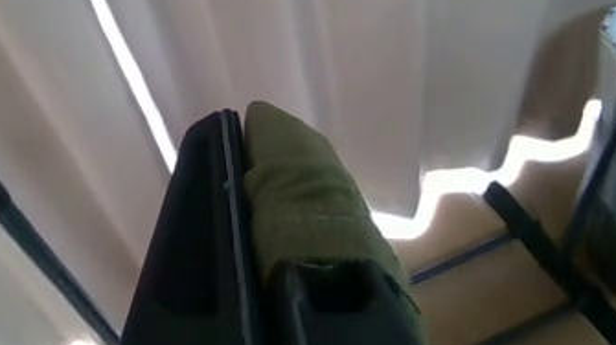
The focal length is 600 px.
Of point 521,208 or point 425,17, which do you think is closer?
point 425,17

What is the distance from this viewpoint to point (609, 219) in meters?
1.055

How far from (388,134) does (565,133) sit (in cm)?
46.5

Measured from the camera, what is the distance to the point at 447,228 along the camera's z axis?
1.239 meters

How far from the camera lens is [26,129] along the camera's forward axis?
64.1cm

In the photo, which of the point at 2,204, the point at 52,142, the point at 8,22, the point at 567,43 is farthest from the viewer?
the point at 567,43

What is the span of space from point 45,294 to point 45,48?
52.6 centimetres

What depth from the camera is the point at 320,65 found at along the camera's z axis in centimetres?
77.5

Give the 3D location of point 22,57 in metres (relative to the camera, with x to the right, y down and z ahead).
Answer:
(-0.292, -0.119, 0.569)

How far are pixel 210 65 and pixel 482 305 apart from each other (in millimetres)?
724

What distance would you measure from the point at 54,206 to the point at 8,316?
0.954 feet

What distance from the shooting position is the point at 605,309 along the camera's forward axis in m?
1.115

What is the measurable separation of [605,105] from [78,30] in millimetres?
796

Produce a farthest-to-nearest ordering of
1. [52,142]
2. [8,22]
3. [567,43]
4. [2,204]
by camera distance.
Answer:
[567,43]
[52,142]
[8,22]
[2,204]

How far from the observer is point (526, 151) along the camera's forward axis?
4.055ft

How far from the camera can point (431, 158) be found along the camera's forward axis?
110.0 cm

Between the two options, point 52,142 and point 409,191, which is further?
point 409,191

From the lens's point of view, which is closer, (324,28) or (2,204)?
(2,204)

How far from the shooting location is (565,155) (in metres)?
1.279

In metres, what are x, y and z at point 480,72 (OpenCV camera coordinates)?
(0.254, -0.154, 0.961)

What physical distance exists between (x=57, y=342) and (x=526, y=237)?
89.9cm

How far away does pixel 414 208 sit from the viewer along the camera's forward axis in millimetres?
1166

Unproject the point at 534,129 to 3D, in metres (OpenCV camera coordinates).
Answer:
(0.404, -0.081, 1.183)
